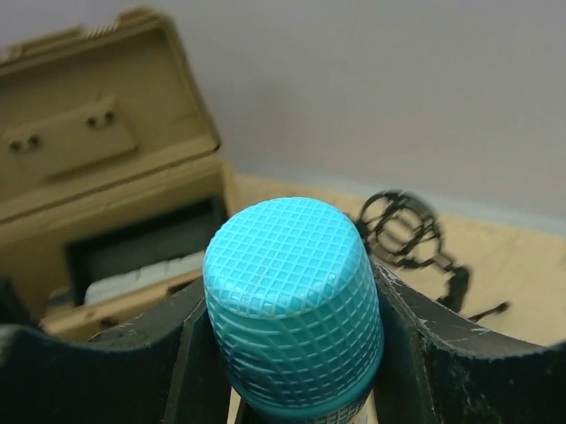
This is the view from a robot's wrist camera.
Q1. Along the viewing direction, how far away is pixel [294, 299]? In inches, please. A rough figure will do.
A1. 3 inches.

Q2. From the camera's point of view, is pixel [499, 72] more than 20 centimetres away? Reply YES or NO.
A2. YES.

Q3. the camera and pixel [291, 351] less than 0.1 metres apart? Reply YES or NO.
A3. YES.

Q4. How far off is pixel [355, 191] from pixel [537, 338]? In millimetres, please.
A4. 410 millimetres.

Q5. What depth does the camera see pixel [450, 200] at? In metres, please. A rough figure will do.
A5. 0.71 metres.

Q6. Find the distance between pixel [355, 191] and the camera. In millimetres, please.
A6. 789 millimetres.

